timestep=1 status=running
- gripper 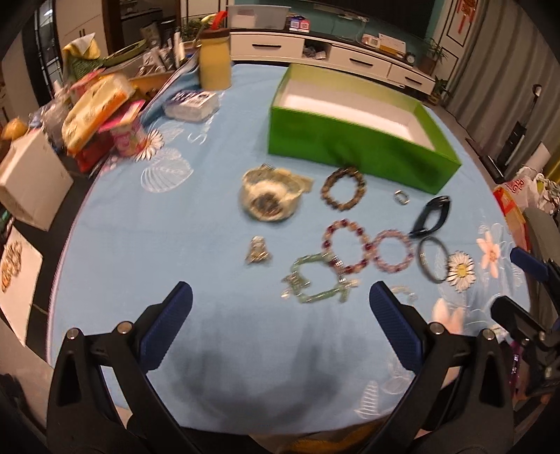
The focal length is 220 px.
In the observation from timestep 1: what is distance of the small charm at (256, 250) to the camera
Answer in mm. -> approx. 201 mm
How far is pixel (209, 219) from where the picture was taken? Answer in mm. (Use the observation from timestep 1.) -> approx. 218 mm
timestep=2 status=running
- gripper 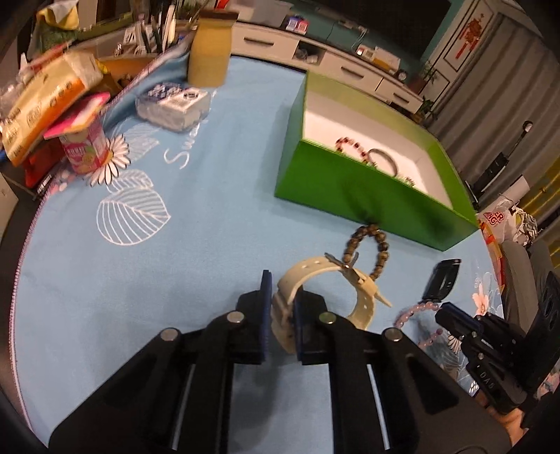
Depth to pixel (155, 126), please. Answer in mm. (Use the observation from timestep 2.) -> approx. 214 mm
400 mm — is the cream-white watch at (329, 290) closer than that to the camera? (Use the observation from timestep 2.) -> yes
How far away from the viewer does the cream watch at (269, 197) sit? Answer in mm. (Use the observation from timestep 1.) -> approx. 199 mm
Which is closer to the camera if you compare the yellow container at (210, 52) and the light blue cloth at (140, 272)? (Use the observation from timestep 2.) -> the light blue cloth
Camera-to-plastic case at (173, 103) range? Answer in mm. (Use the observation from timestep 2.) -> approx. 199 mm
